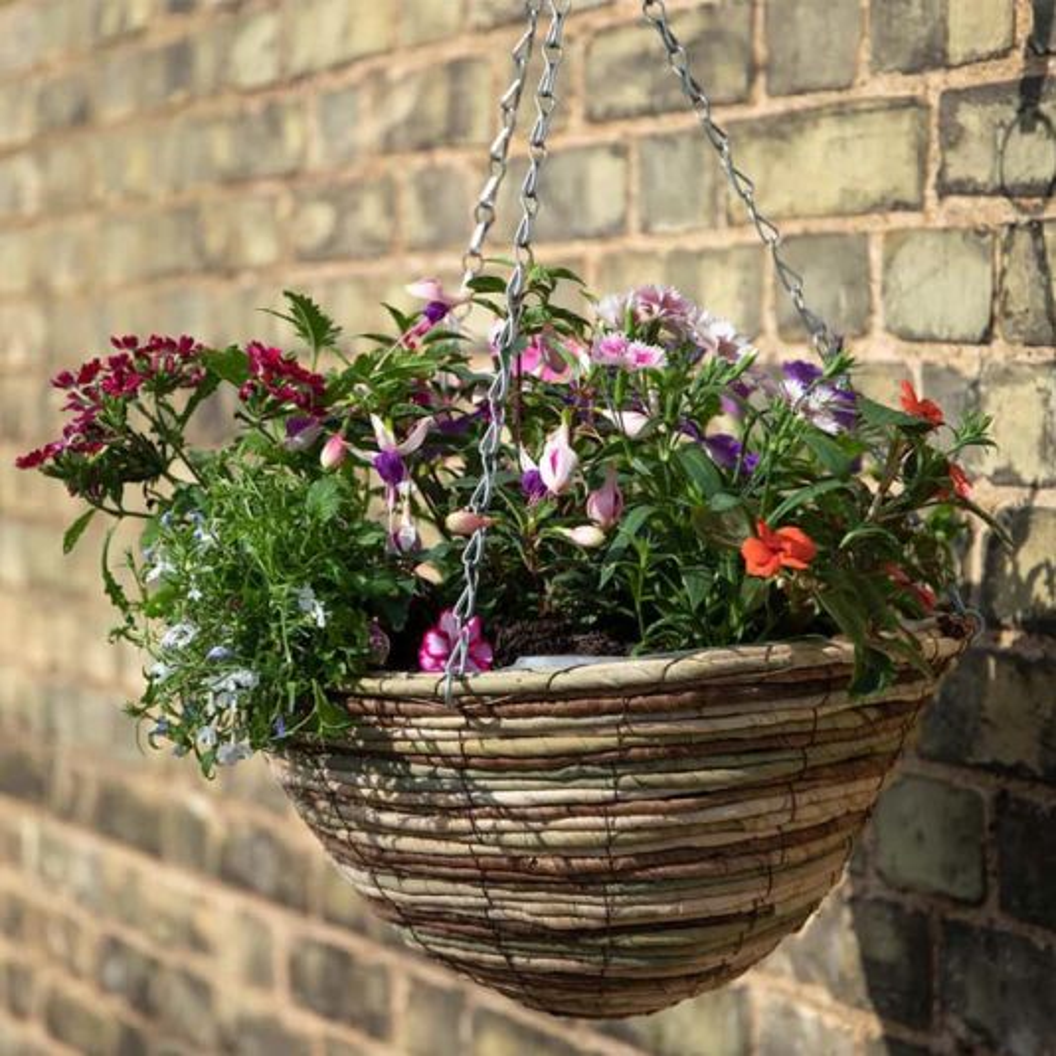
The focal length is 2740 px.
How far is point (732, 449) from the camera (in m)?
1.496
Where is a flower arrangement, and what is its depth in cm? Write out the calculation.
Position in the image: (572, 505)
Edge pixels: (66, 536), (968, 481)
Apparent span = sqrt((968 - 66)^2 + (536 - 481)^2) = 904 px
True span ≈ 48.1 cm
Distance = focal length * true span / apparent span = 2740 * 48.1 / 904 = 145.8 cm
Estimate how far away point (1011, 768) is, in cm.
172.0
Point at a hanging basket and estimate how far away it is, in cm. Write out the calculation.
Position in the image: (608, 811)
Edge pixels: (335, 853), (892, 764)
Apparent span = sqrt((892 - 335)^2 + (853 - 764)^2) = 564 px
True span ≈ 28.5 cm
Distance = focal length * true span / apparent span = 2740 * 28.5 / 564 = 138.5 cm
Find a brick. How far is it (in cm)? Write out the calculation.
Position in the image: (835, 159)
Edge pixels: (740, 167), (926, 151)
Apparent span = sqrt((926 - 740)^2 + (167 - 151)^2) = 187 px
True span ≈ 12.4 cm
Distance = focal length * true span / apparent span = 2740 * 12.4 / 187 = 181.7 cm
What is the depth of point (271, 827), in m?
2.442
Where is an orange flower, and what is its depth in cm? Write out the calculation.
Position in the image: (778, 550)
Edge pixels: (742, 554), (815, 546)
Apparent span = sqrt((815 - 742)^2 + (554 - 546)^2) = 73 px
True span ≈ 3.6 cm
Distance = focal length * true span / apparent span = 2740 * 3.6 / 73 = 135.1 cm
